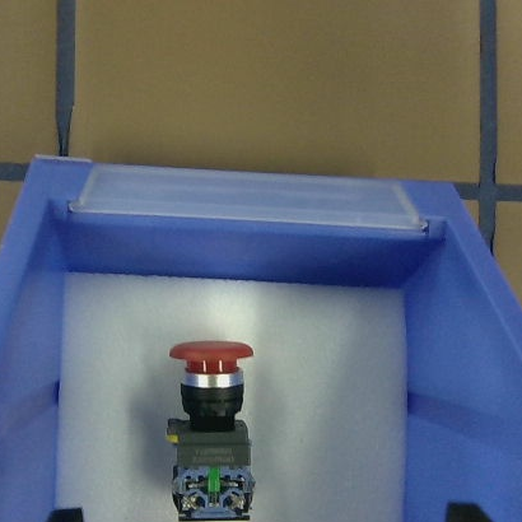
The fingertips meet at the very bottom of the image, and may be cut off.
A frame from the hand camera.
L/R offset to the red button from the tips in cm? Answer in a sentence. Answer: Laterally, the red button lies away from the gripper tips by 1.6 cm to the left.
Is the red button beyond where the jaws end up after a 24 cm advance along their pointing direction? Answer yes or no. Answer: no
Camera frame question: should the TCP go up or down to point at the red button? Answer in a sentence. Answer: To point right at the red button, the image-frame shift for the gripper is up.
